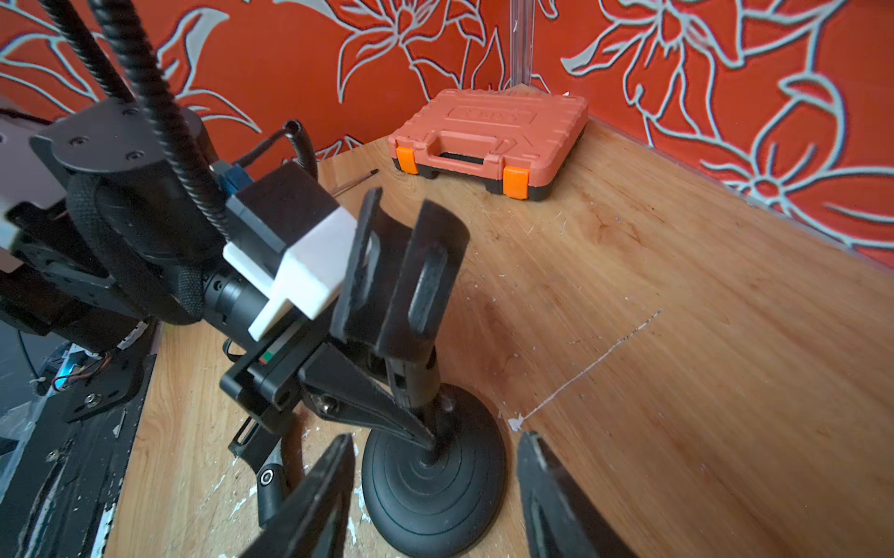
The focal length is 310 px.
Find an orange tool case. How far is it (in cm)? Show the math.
Location: (504, 138)
Opposite edges: (394, 132), (570, 150)
Apparent span = sqrt((570 - 394)**2 + (150 - 132)**2) = 177 px
True span ~ 27.6 cm
Depth = focal length * true span / apparent span = 310 * 27.6 / 177 = 48.3 cm
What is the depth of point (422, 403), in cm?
18.1
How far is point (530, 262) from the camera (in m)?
0.37
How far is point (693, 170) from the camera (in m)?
0.43
